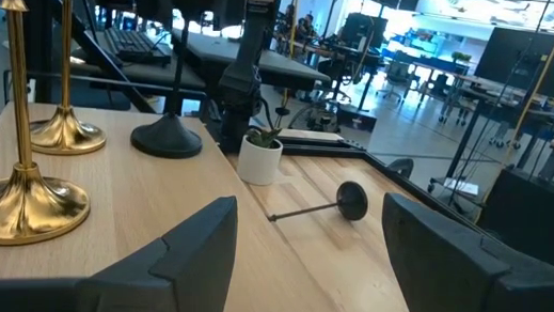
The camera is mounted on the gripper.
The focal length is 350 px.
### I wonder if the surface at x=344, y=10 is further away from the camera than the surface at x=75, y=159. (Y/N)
Y

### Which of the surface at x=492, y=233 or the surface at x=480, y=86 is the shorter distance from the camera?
The nearer one is the surface at x=492, y=233.

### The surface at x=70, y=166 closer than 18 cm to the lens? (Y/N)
N

